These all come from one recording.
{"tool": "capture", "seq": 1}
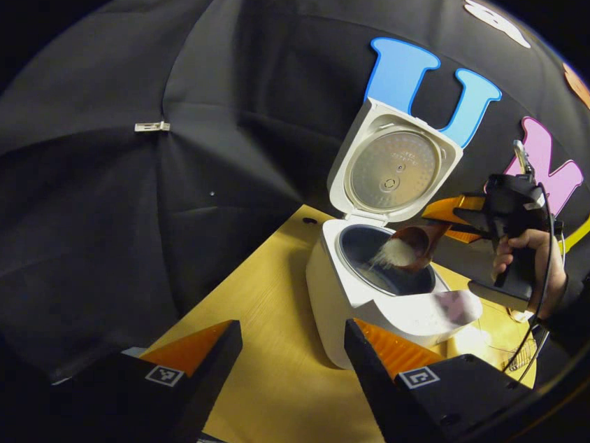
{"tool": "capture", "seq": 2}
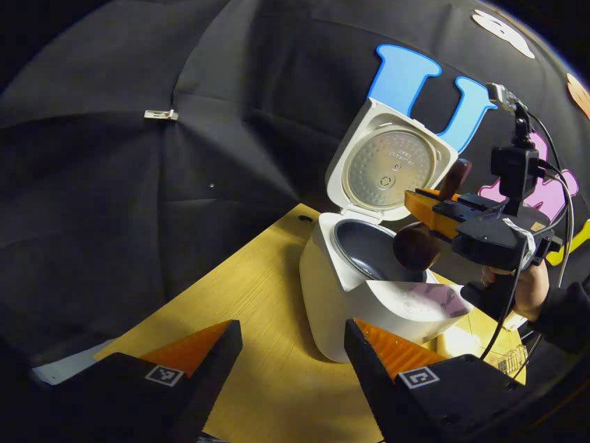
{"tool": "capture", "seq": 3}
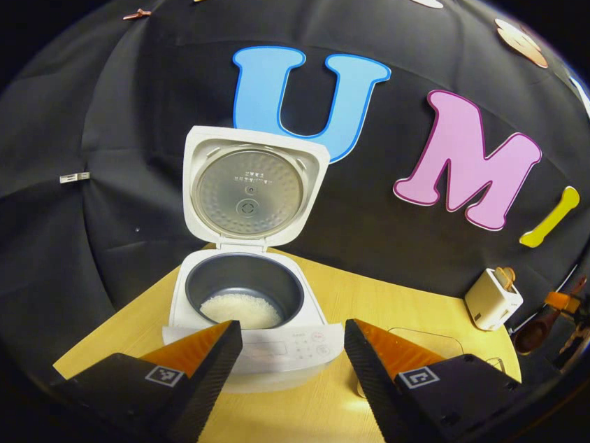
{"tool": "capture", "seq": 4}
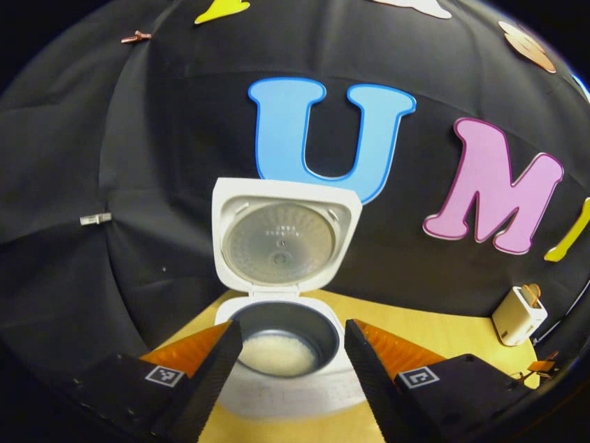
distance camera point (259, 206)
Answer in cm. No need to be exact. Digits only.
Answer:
33
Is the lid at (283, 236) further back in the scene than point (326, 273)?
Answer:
no
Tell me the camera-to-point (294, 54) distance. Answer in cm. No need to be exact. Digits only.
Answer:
33
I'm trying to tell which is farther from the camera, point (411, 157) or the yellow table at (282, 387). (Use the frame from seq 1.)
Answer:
point (411, 157)
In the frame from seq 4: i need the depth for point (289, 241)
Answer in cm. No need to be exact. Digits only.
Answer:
38
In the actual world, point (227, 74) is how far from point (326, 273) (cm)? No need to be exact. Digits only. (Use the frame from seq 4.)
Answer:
54
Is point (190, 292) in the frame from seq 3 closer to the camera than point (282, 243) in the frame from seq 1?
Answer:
yes
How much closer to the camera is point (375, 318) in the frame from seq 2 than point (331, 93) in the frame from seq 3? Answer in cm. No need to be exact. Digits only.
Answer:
17
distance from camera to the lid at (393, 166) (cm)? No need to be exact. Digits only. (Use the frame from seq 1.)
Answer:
37
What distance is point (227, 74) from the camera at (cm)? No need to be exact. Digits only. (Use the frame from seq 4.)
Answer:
39
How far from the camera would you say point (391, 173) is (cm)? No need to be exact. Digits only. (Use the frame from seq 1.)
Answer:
38
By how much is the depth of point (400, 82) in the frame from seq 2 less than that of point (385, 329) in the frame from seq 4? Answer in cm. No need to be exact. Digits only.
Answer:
15
